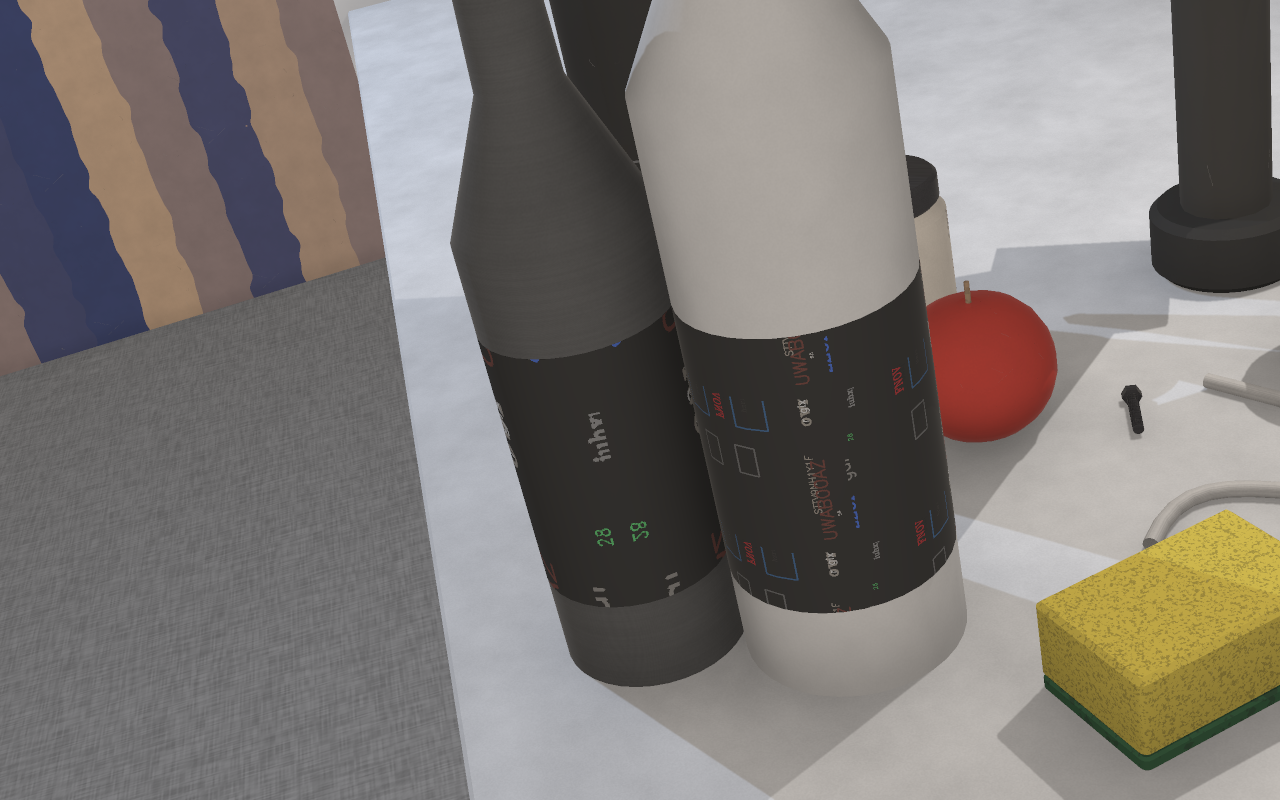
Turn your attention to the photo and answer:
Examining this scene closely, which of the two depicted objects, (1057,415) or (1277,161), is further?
(1277,161)

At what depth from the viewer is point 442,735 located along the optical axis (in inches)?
81.55

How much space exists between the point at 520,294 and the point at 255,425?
247.4 cm

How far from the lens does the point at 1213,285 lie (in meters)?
0.798

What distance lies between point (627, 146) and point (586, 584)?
20.8 cm

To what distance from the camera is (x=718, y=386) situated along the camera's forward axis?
1.812 ft

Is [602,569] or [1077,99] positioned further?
[1077,99]

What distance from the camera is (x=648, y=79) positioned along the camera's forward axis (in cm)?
51.0

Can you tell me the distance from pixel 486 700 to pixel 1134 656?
255mm

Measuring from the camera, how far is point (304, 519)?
102.74 inches

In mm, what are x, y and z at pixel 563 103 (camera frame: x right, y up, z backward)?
(-26, 100, -542)

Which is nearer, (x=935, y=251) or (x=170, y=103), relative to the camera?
(x=935, y=251)

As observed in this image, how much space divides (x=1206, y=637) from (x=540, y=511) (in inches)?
9.45

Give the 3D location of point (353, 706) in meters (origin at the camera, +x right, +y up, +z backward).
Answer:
(-0.385, -0.412, -2.162)

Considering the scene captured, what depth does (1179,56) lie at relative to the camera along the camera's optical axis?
76.9 cm

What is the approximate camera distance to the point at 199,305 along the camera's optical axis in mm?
3424

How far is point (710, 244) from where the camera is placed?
519 mm
